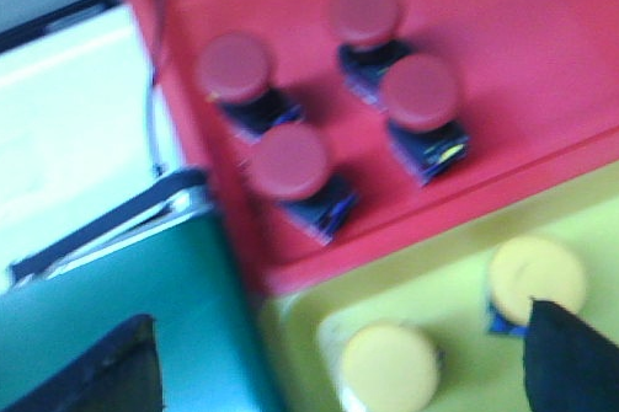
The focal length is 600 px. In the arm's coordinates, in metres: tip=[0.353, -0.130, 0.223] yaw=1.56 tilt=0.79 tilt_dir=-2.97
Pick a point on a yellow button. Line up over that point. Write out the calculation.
Yellow button: at (532, 267)
Spot straight below the gripper: (407, 402)
Gap right in the image ≈ 0.053 m
Gap up in the image ≈ 0.049 m
Image right, in the arm's axes = (cos(yaw), sin(yaw)) = (cos(1.56), sin(1.56)) = (0.011, 1.000)
Image up, in the arm's axes = (-sin(yaw), cos(yaw)) = (-1.000, 0.011)
Move = gap right × image right + gap up × image up = 0.053 × (0.011, 1.000) + 0.049 × (-1.000, 0.011) = (-0.048, 0.054) m
New position = tip + move = (0.353, -0.130) + (-0.048, 0.054) = (0.305, -0.076) m
Distance to move = √((-0.048)² + 0.054²) = 0.072 m
Lined up before the move (within 0.02 m)? 0.072 ≥ 0.02, so no
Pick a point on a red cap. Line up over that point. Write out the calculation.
Red cap: at (288, 169)
Spot straight below the gripper: (407, 402)
Gap right in the image ≈ -0.044 m
Gap up in the image ≈ 0.099 m
Image right, in the arm's axes = (cos(yaw), sin(yaw)) = (cos(1.56), sin(1.56)) = (0.011, 1.000)
Image up, in the arm's axes = (-sin(yaw), cos(yaw)) = (-1.000, 0.011)
Move = gap right × image right + gap up × image up = -0.044 × (0.011, 1.000) + 0.099 × (-1.000, 0.011) = (-0.099, -0.043) m
New position = tip + move = (0.353, -0.130) + (-0.099, -0.043) = (0.254, -0.173) m
Distance to move = √((-0.099)² + (-0.043)²) = 0.108 m
Lined up before the move (within 0.02 m)? 0.108 ≥ 0.02, so no
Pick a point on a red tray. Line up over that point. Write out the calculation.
Red tray: at (581, 21)
Spot straight below the gripper: (407, 402)
Gap right in the image ≈ 0.112 m
Gap up in the image ≈ 0.210 m
Image right, in the arm's axes = (cos(yaw), sin(yaw)) = (cos(1.56), sin(1.56)) = (0.011, 1.000)
Image up, in the arm's axes = (-sin(yaw), cos(yaw)) = (-1.000, 0.011)
Move = gap right × image right + gap up × image up = 0.112 × (0.011, 1.000) + 0.210 × (-1.000, 0.011) = (-0.209, 0.114) m
New position = tip + move = (0.353, -0.130) + (-0.209, 0.114) = (0.144, -0.016) m
Distance to move = √((-0.209)² + 0.114²) = 0.238 m
Lined up before the move (within 0.02 m)? 0.238 ≥ 0.02, so no
